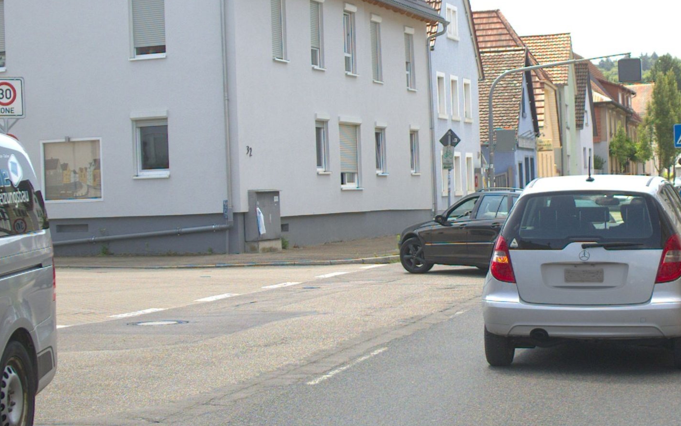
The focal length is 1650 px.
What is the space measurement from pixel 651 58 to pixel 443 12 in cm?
1237

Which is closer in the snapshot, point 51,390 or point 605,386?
point 51,390

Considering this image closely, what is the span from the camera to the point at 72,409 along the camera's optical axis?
9795 mm

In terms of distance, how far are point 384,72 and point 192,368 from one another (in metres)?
31.8

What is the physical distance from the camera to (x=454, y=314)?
1962 centimetres

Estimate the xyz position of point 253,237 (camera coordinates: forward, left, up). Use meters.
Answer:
(36.13, 1.91, -0.52)

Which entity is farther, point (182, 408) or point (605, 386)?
point (605, 386)

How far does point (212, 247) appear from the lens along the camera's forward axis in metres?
36.5

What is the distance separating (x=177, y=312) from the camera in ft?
68.3

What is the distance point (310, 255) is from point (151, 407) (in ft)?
77.5

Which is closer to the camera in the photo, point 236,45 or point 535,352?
point 535,352

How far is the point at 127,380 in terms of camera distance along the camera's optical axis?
1292 centimetres

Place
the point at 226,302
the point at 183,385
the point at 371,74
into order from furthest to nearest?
the point at 371,74 > the point at 226,302 > the point at 183,385

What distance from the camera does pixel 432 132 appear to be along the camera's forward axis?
162 ft

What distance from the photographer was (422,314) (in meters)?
19.6

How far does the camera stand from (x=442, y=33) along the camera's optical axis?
5093 centimetres

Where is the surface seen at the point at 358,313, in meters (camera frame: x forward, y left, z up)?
(19.83, -0.21, -1.20)

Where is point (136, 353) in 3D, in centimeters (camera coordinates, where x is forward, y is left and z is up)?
(1515, 188, -128)

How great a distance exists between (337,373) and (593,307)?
2.16 m

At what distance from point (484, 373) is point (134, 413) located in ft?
11.6

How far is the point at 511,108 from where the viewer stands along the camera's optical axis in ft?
217

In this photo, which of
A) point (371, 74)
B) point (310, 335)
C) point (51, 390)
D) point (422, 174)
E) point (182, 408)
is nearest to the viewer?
point (51, 390)

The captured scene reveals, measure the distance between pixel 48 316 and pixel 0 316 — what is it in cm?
63
